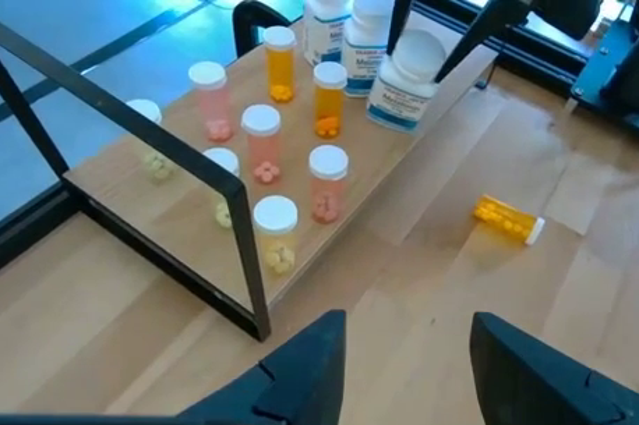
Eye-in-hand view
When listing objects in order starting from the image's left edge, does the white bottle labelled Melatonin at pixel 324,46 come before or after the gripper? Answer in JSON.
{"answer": "before"}
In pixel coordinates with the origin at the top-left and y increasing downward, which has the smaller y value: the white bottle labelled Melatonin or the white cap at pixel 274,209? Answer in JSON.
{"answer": "the white bottle labelled Melatonin"}
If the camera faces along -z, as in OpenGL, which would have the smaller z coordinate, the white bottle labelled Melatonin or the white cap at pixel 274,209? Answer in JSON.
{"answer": "the white bottle labelled Melatonin"}
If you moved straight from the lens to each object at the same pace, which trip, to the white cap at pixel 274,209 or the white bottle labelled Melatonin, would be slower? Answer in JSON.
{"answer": "the white bottle labelled Melatonin"}
